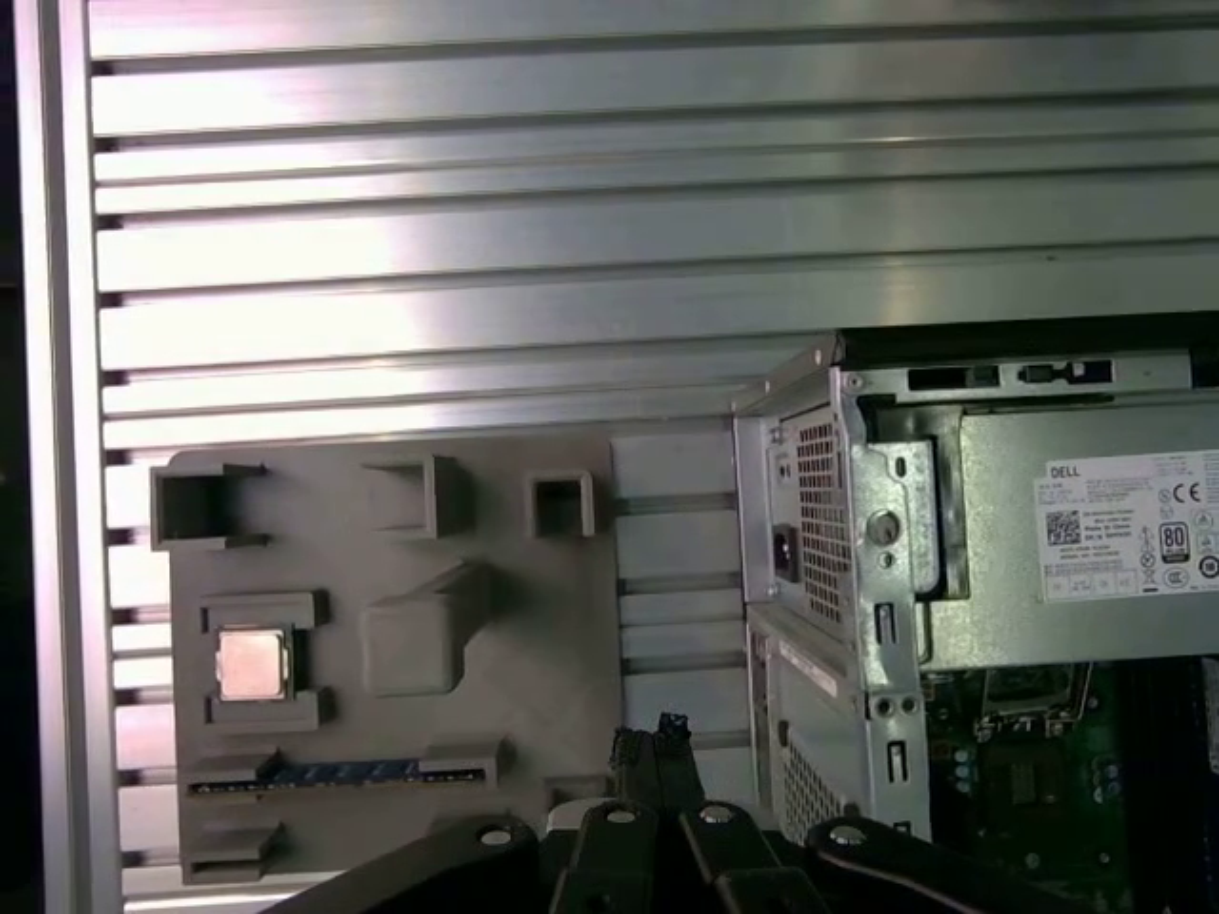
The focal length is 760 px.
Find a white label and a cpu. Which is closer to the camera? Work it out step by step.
White label: at (1065, 553), depth ~ 22.4 cm
Cpu: at (254, 663), depth ~ 35.5 cm
Comparison: 22.4 < 35.5
Closer to the camera: white label
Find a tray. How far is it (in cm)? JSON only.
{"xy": [553, 648], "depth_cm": 37.2}
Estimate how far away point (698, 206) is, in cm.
38.8
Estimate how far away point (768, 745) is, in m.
0.337
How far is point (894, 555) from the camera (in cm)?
21.0
